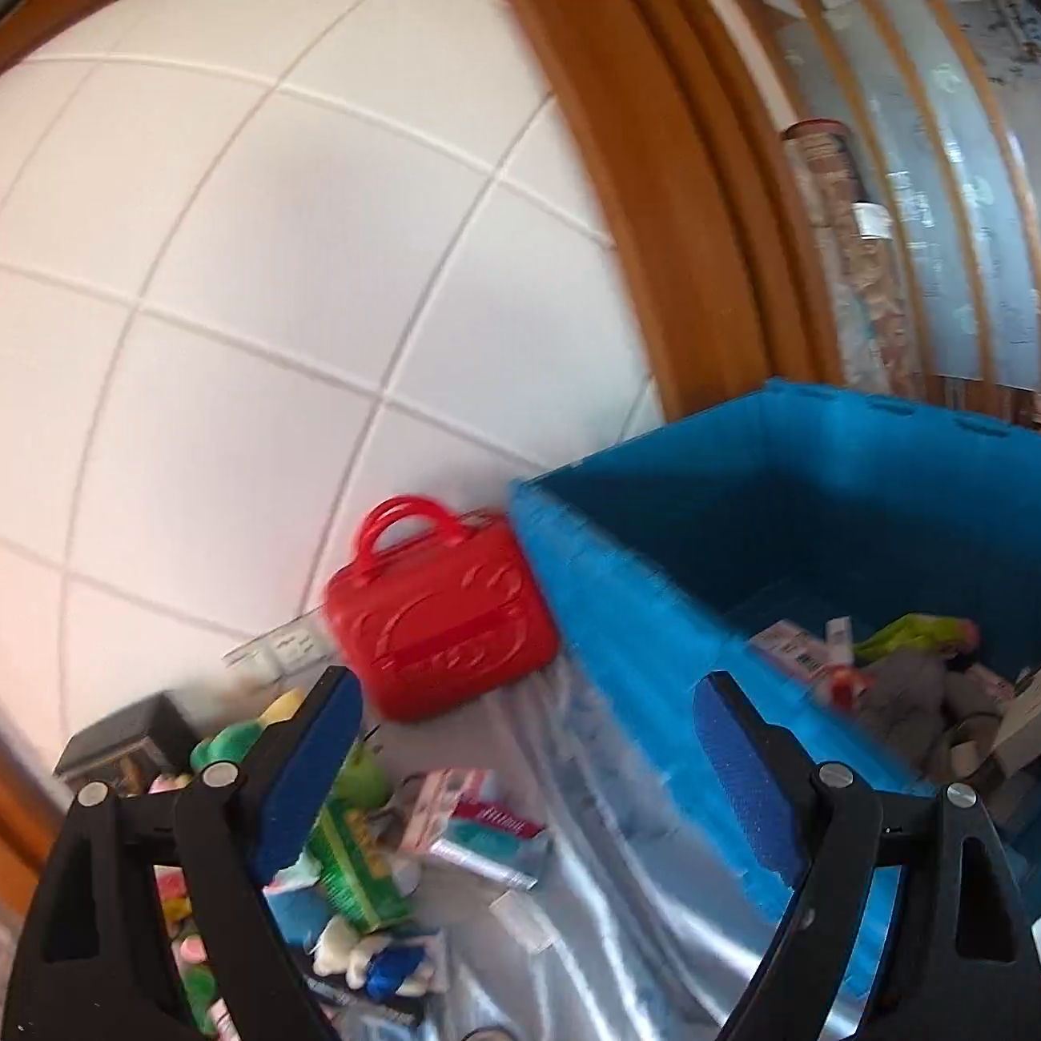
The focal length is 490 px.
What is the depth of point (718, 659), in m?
0.218
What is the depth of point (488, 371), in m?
0.742
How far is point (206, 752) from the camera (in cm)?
53.0
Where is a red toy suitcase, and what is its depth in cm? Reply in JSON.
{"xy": [443, 616], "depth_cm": 62.7}
